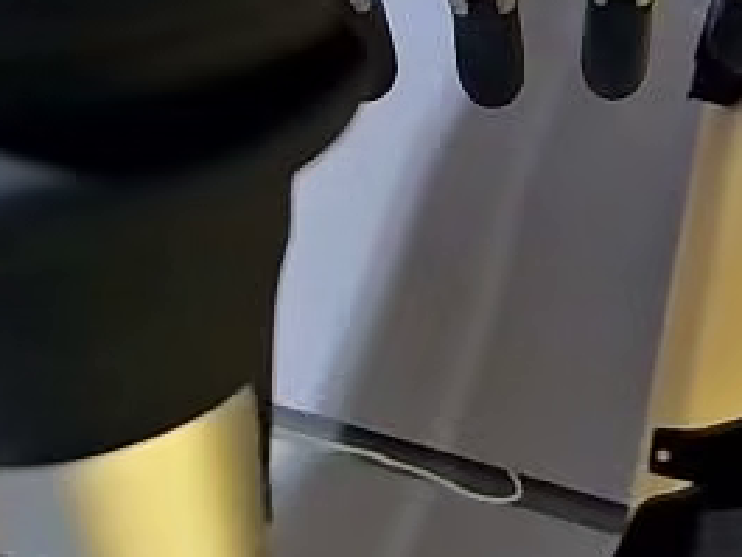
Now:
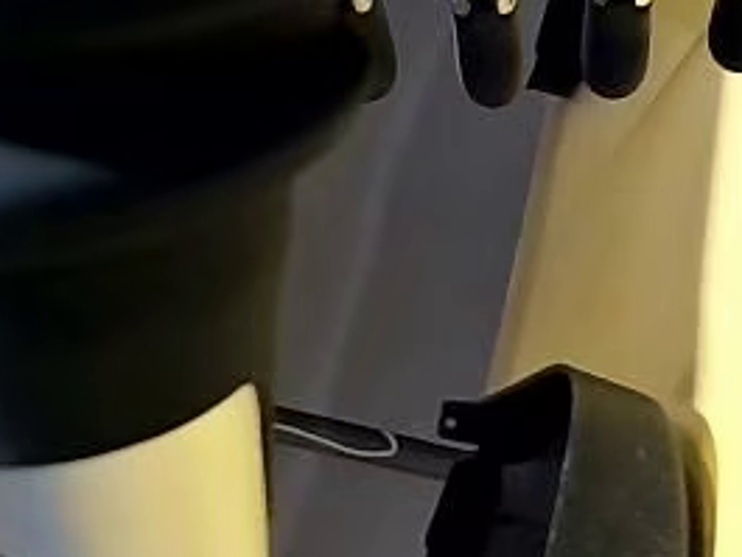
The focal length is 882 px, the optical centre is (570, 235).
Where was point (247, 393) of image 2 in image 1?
on the gripper
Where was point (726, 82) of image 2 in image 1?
out of view
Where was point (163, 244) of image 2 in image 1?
on the gripper
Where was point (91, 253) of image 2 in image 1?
on the gripper
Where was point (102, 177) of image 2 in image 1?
on the gripper
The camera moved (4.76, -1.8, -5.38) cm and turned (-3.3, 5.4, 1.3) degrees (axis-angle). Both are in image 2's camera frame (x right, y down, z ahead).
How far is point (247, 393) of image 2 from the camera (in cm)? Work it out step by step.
In image 1: it moves with the camera, so can't triangulate
Depth by eye ≈ 6.8 cm
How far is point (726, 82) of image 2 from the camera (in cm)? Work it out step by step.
In image 1: out of view, so can't triangulate
Depth by eye ≈ 29.4 cm
